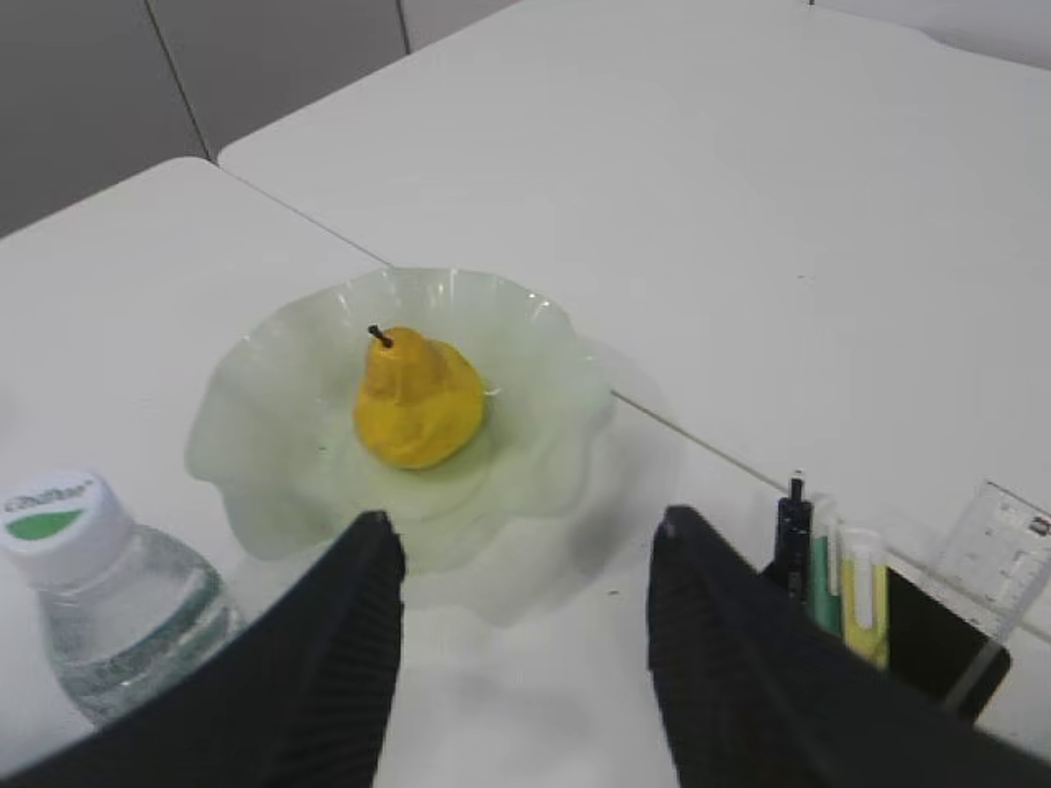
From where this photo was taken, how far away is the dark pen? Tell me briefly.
Close to 28.0 cm.
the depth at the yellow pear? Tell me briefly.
The yellow pear sits about 42.2 cm away.
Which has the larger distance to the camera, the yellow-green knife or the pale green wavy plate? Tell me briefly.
The pale green wavy plate is deeper.
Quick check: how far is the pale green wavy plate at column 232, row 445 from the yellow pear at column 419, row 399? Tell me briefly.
It comes to 10.5 cm.
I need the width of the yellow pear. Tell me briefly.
Close to 7.0 cm.
